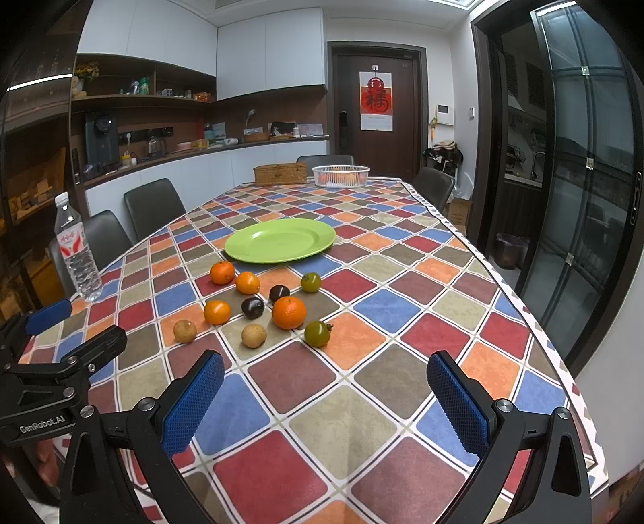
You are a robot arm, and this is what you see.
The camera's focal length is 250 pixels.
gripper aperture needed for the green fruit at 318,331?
The width of the green fruit at 318,331 is 2.7 centimetres.
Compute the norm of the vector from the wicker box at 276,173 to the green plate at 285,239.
The estimated distance from the green plate at 285,239 to the wicker box at 276,173 is 74.0 centimetres.
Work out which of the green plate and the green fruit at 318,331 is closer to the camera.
The nearer to the camera, of the green plate and the green fruit at 318,331, is the green fruit.
